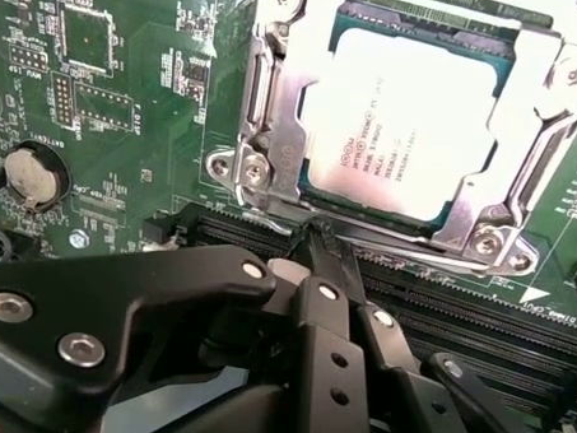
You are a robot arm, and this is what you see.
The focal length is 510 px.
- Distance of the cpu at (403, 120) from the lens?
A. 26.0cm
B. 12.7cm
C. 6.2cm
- B
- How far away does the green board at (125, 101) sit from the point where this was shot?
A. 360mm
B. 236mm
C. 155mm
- C
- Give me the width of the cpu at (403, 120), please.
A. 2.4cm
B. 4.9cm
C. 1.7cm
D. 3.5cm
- B
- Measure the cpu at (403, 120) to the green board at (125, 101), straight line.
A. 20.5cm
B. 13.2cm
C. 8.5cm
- C
